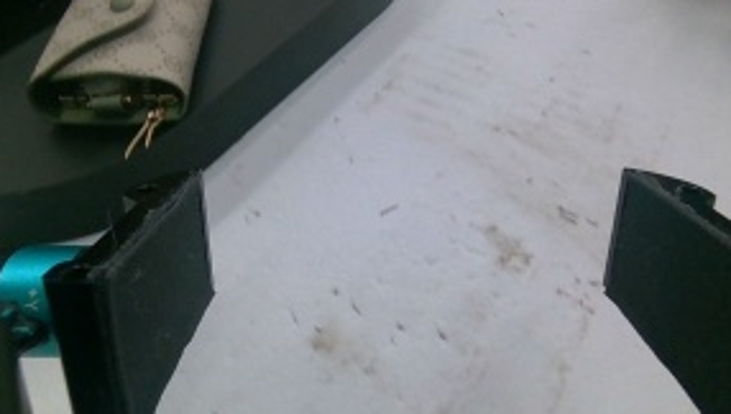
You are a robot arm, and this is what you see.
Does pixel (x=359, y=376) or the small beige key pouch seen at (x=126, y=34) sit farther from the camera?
The small beige key pouch seen at (x=126, y=34)
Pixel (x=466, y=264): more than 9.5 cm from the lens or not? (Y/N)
Y
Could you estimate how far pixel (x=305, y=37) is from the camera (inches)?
9.6 in
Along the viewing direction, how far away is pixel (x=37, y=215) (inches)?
7.4 in
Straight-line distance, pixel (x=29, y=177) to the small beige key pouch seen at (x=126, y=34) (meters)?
0.071 m
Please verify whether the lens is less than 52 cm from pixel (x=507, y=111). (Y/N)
Y
